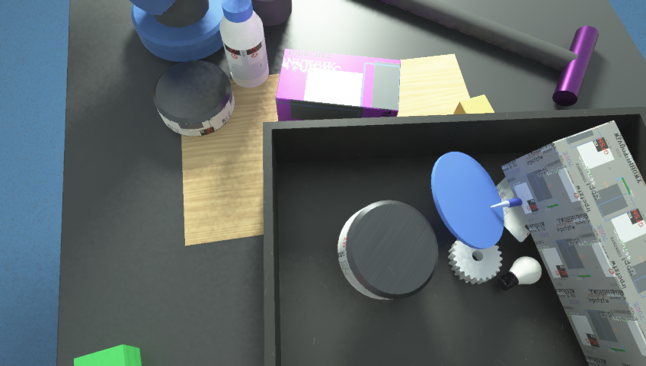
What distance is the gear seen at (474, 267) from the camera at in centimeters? 43.2 cm
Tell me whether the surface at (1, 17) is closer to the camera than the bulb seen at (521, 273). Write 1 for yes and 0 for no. 0
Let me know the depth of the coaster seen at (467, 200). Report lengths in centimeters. 40.8 cm
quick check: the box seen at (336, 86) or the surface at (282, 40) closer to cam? the box seen at (336, 86)
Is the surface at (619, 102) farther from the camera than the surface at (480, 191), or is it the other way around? the surface at (619, 102)
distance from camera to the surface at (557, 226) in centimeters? 39.1 cm
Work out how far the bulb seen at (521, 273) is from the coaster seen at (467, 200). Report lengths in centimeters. 9.1 cm
